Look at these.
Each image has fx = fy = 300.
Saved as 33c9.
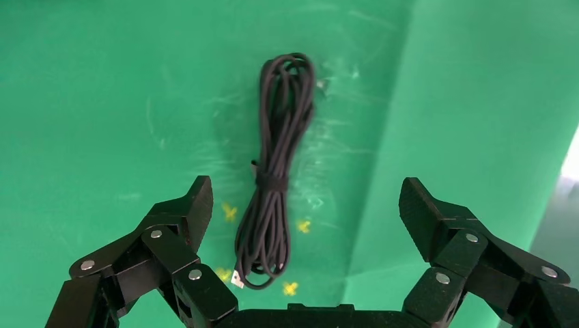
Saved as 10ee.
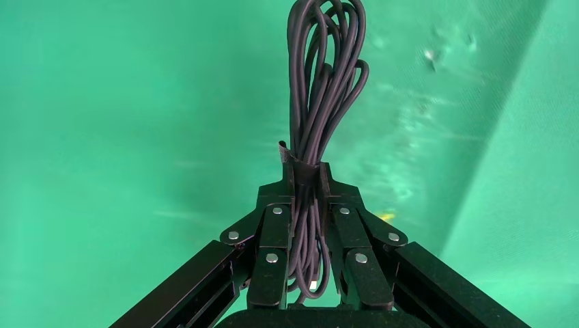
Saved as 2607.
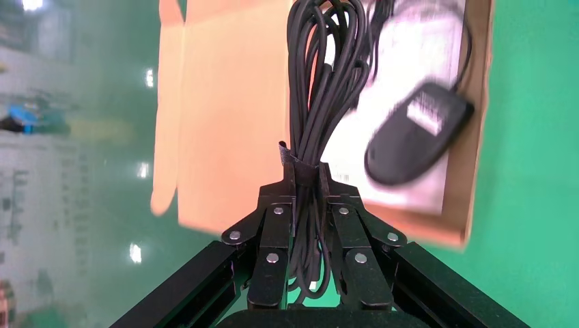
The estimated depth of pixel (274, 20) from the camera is 29 centimeters.
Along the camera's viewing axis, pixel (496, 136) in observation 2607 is 23 centimeters out.
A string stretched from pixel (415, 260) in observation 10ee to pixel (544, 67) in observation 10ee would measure 17 centimeters.
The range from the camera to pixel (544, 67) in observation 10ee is 18 centimeters.
